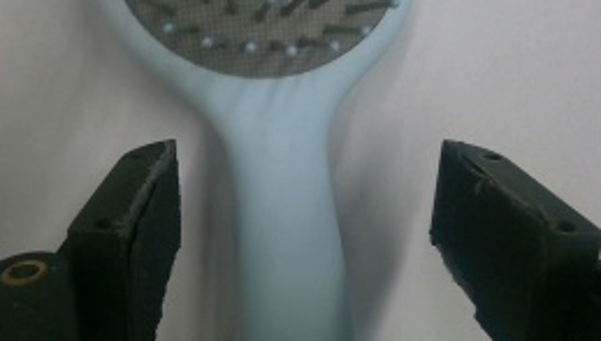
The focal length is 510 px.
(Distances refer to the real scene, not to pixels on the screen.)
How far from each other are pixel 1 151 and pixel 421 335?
106mm

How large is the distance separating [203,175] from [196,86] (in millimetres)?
24

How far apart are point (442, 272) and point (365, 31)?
0.059 metres

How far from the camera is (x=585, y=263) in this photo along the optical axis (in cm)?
6.9

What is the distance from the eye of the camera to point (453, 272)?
0.303ft

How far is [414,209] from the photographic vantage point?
123 mm

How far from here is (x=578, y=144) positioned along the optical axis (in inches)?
5.15

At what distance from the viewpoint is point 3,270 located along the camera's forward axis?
0.060m

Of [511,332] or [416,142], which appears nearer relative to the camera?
[511,332]

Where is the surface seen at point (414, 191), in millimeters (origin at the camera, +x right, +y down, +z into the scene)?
(27, 5, 124)

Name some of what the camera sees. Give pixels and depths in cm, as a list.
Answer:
- handle [284,249]: 9.6 cm

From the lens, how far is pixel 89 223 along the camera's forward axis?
0.064 meters

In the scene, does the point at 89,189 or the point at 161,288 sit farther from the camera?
the point at 89,189

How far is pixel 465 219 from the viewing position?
0.088 meters

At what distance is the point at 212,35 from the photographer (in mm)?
91

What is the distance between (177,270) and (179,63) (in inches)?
1.83

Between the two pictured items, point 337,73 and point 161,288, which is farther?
point 337,73

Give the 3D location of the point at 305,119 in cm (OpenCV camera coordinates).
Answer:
(0.1, -1.0, 10.2)
